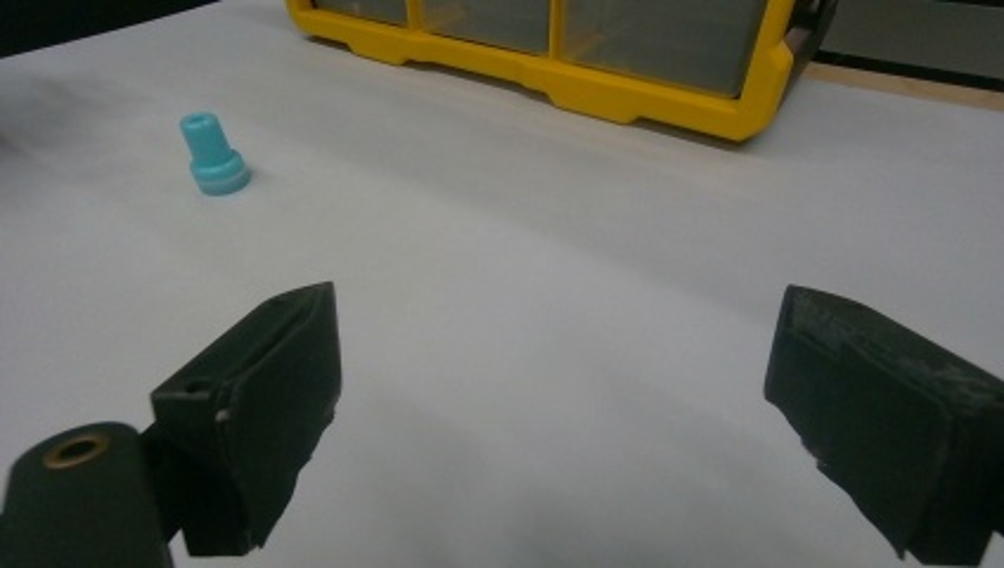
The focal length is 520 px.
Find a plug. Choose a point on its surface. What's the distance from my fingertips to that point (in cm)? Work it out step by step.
Where the fingertips would meet: pixel (541, 322), depth: about 11.2 cm
Plug: pixel (216, 155), depth: about 26.1 cm
Forward = object depth - fingertip depth = 26.1 - 11.2 = 14.9 cm
Right of the fingertips: about -15.3 cm
Down from the fingertips: about -7.5 cm
Total distance = sqrt(forward^2 + right^2 + down^2) = sqrt(14.9^2 + (-15.3)^2 + (-7.5)^2) = 22.6 cm
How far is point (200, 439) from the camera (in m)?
0.061
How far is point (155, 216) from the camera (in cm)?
25.9
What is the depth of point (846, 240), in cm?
23.0
